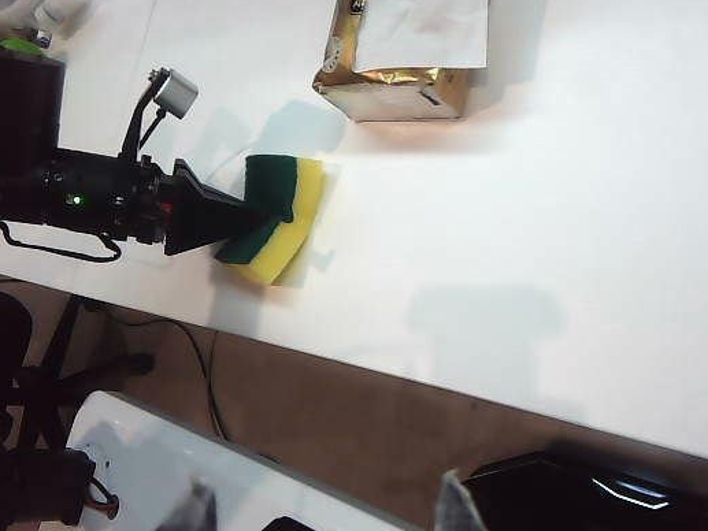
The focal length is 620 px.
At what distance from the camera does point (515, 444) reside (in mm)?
1158

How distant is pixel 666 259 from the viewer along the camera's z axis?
314mm

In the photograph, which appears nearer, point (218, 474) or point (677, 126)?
point (677, 126)

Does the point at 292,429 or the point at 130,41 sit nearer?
the point at 130,41

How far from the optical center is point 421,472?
1270mm

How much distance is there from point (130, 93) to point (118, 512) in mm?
439

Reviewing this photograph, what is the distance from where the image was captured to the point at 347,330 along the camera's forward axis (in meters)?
0.440

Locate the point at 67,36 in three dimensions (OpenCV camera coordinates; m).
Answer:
(-0.389, -0.313, 0.866)

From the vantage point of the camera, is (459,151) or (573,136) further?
(459,151)

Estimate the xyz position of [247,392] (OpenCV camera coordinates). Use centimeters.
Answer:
(-27.4, 32.6, 163.7)

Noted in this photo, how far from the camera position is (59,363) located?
84.12 inches

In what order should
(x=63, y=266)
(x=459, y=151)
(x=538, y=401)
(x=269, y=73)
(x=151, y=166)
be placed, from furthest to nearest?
(x=63, y=266) → (x=269, y=73) → (x=151, y=166) → (x=459, y=151) → (x=538, y=401)

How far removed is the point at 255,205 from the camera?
0.502 m

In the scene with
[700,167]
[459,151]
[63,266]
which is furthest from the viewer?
[63,266]

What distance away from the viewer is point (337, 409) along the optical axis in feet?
4.725

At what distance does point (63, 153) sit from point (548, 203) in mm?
329

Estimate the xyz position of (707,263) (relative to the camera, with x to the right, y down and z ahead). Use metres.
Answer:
(0.175, -0.001, 0.302)

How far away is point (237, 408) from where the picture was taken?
1647 millimetres

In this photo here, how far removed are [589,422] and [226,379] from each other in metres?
1.470

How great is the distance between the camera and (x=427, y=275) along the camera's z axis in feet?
1.333

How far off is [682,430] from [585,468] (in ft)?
2.573

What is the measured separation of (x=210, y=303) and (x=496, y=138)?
28.5 centimetres

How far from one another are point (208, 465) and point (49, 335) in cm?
194.6
